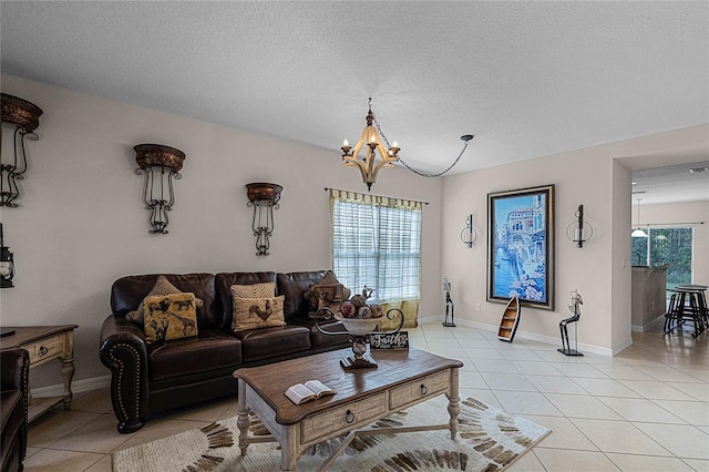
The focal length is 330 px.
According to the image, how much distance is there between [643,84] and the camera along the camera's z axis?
104 inches

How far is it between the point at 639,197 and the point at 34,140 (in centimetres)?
1048

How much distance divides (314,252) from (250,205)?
3.37 feet

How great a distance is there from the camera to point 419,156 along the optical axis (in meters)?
4.71

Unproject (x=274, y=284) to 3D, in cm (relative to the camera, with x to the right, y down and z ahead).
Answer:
(-87, 52, 355)

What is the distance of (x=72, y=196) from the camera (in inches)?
113

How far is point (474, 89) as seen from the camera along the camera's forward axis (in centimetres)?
277

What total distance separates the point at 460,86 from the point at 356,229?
254cm

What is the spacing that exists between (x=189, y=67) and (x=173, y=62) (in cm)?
11

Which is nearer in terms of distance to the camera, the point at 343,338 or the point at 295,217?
the point at 343,338

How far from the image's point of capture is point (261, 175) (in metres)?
3.97

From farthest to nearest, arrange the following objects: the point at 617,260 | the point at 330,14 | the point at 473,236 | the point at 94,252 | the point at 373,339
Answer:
1. the point at 473,236
2. the point at 617,260
3. the point at 94,252
4. the point at 373,339
5. the point at 330,14

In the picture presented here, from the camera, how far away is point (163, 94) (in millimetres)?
2961

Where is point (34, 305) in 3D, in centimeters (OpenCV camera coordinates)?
(-265, 57, 271)

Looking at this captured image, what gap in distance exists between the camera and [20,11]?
1.93 metres

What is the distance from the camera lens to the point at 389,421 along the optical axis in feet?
8.13

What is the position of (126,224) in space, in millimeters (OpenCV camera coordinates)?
(-2175, -111, 3121)

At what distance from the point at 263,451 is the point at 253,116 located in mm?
2994

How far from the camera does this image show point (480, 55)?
7.50ft

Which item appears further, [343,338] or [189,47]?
[343,338]

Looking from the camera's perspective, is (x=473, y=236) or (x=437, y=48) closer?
(x=437, y=48)

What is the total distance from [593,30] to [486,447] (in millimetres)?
2731

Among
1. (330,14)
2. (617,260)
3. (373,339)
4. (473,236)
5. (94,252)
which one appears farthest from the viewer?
(473,236)
